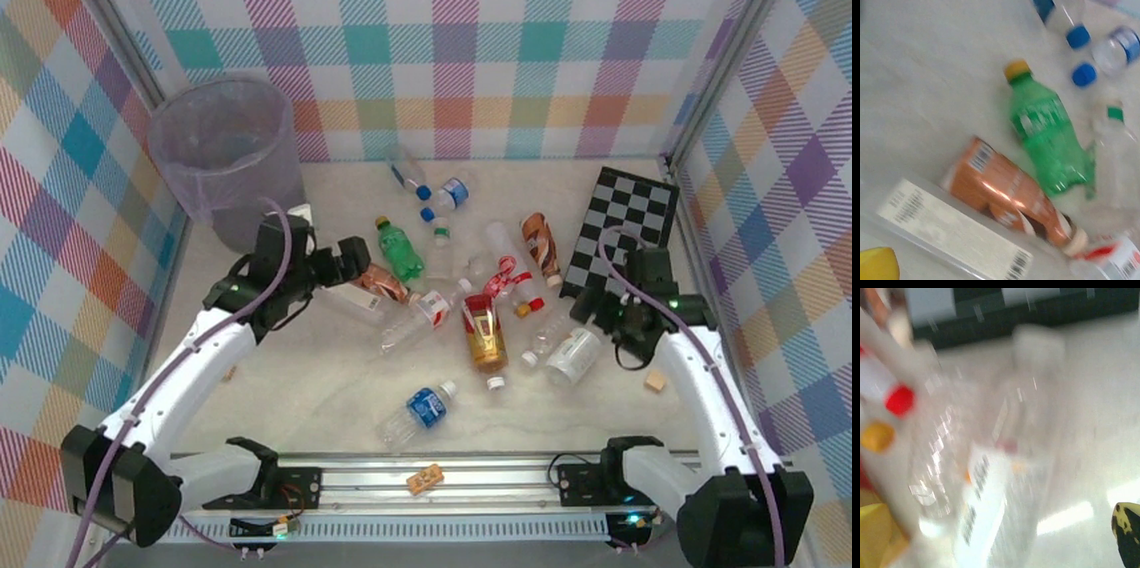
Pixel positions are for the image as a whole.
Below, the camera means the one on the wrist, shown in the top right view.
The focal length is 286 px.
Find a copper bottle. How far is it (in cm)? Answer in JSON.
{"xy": [1004, 191], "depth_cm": 25.6}
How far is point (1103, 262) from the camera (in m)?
0.27
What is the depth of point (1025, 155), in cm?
34.0
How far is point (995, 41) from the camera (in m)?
0.38
